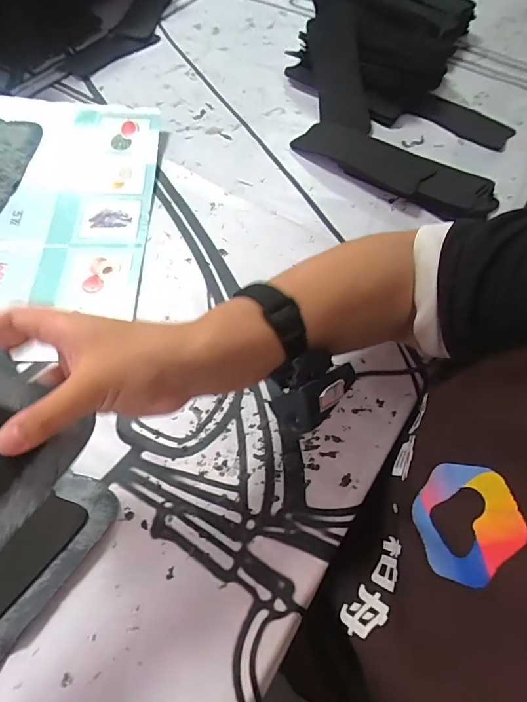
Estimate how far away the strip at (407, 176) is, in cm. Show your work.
Opposite edges: (298, 137), (495, 210)
Actual span ≈ 27.5 cm
Span in the image = sqrt((495 - 298)^2 + (210 - 137)^2) = 210 px
Focal length ≈ 400 px
Depth = focal length * actual span / span in the image = 400 * 27.5 / 210 = 52.4 cm
